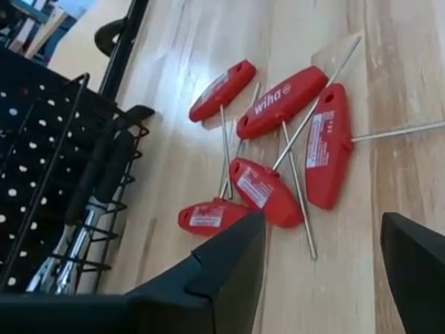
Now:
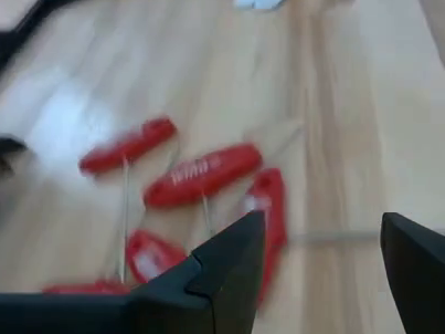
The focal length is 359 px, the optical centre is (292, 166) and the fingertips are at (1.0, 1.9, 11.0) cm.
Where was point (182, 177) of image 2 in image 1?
[262, 108]
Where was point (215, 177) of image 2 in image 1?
[289, 102]
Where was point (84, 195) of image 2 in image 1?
[198, 137]
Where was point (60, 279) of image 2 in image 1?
[191, 201]
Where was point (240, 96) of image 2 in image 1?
[305, 24]
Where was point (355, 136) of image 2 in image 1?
[412, 33]
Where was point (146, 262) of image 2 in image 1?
[244, 182]
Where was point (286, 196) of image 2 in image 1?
[350, 105]
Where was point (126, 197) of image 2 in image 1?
[226, 132]
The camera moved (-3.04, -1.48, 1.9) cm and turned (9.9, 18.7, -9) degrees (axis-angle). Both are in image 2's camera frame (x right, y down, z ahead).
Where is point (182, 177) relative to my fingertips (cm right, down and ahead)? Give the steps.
Match in image 1: (262, 108)
Lens distortion: small
Corrected for the turn = (262, 108) rotated by (-9.9, -18.7, 9) degrees = (143, 155)
Parallax in x = 143 − 182 = -39 px
Pixels from centre = 143 − 292 = -149 px
Depth = (focal length × move right − pixels from centre × move ahead) ÷ parallax = (359 × (-3.04) − (-149) × 1.9) ÷ (-39) = (-1091.36 − (-283.1)) ÷ (-39) = -808.26 ÷ (-39) = 20.7 cm
Right of the camera = (x − centre x) × depth ÷ focal length = (182 − 292) × 20.7 ÷ 359 = -6.3 cm
Down from the camera = (y − centre y) × depth ÷ focal length = (177 − 166) × 20.7 ÷ 359 = 0.6 cm
Offset = (right, down, depth) − fingertips = (-6.3, 0.6, 20.7) − (1.0, 1.9, 11.0) = (-7.3, -1.3, 9.7) cm
Is that point where the fingertips would close? no
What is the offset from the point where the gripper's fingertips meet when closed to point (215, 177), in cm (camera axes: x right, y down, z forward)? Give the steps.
Match in image 1: (289, 102)
Lens distortion: small
Corrected for the turn = (289, 102) rotated by (-9.9, -18.7, 9) degrees = (174, 154)
Parallax in x = 174 − 215 = -41 px
Pixels from centre = 174 − 292 = -118 px
Depth = (focal length × move right − pixels from centre × move ahead) ÷ parallax = (359 × (-3.04) − (-118) × 1.9) ÷ (-41) = (-1091.36 − (-224.2)) ÷ (-41) = -867.16 ÷ (-41) = 21.2 cm
Right of the camera = (x − centre x) × depth ÷ focal length = (215 − 292) × 21.2 ÷ 359 = -4.5 cm
Down from the camera = (y − centre y) × depth ÷ focal length = (177 − 166) × 21.2 ÷ 359 = 0.6 cm
Offset = (right, down, depth) − fingertips = (-4.5, 0.6, 21.2) − (1.0, 1.9, 11.0) = (-5.5, -1.3, 10.2) cm
Is that point where the fingertips would close? no
